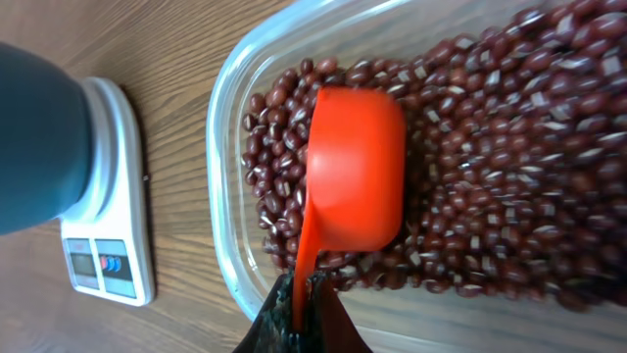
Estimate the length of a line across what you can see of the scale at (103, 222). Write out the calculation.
Physical size ~ 21.3 cm
Edges: (90, 77), (111, 299)
Apparent size = sqrt((111 - 90)**2 + (299 - 77)**2) = 223 px
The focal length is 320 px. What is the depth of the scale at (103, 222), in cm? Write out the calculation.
Distance = focal length * physical size / apparent size = 320 * 21.3 / 223 = 30.6 cm
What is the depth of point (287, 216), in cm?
12.4
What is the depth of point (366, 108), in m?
0.099
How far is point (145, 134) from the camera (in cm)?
29.6
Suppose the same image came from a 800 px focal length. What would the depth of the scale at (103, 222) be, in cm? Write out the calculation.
Distance = focal length * physical size / apparent size = 800 * 21.3 / 223 = 76.4 cm
